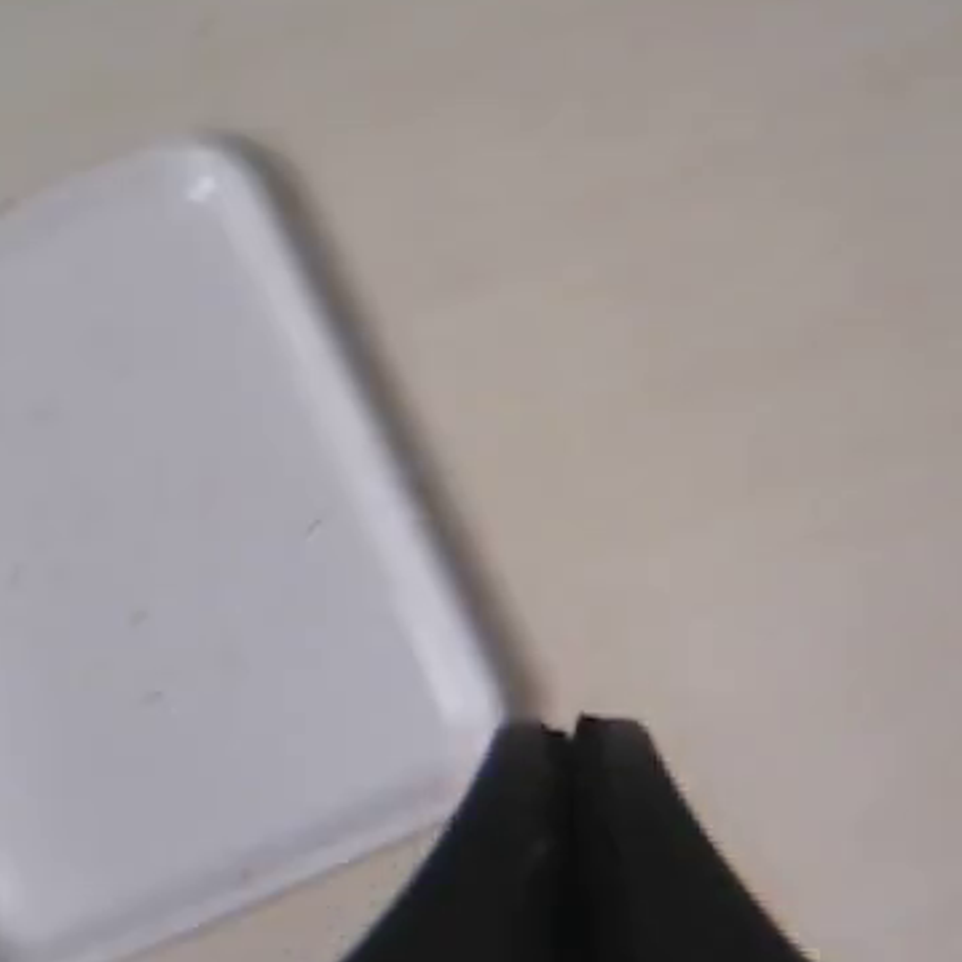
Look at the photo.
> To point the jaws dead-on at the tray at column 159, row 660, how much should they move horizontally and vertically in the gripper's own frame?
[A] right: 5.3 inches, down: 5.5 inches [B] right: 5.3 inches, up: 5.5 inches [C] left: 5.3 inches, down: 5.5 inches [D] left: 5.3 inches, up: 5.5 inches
C
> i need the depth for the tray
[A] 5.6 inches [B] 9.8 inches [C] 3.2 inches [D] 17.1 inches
D
